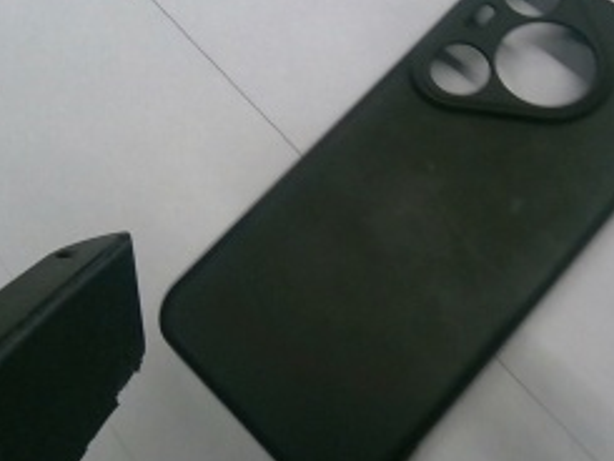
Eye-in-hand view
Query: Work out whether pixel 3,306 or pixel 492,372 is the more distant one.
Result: Pixel 492,372
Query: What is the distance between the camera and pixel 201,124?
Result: About 0.181 metres
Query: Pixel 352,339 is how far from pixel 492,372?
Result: About 0.039 metres
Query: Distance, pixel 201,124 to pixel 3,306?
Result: About 0.117 metres
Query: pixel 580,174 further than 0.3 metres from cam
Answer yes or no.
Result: No
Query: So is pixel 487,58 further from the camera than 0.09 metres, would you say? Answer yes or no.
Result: Yes
